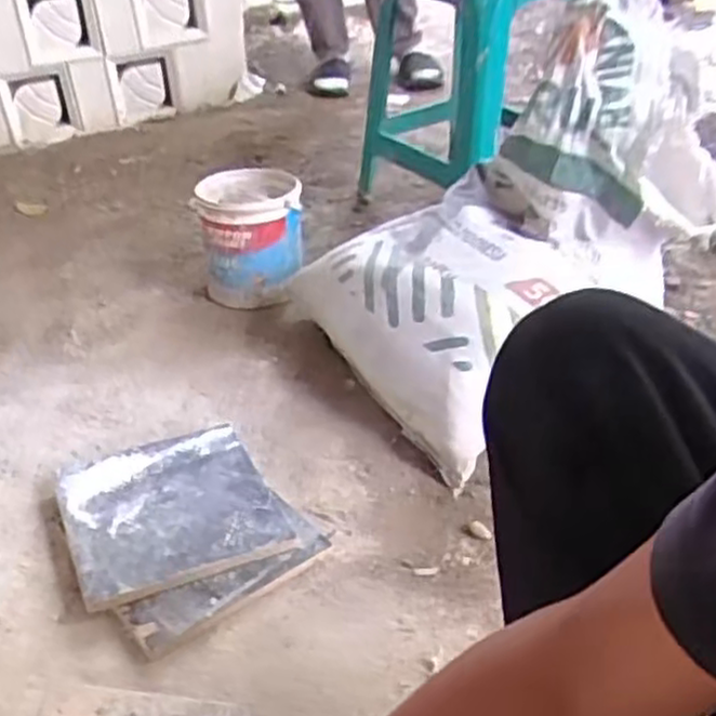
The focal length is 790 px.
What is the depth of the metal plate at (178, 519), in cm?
99.9
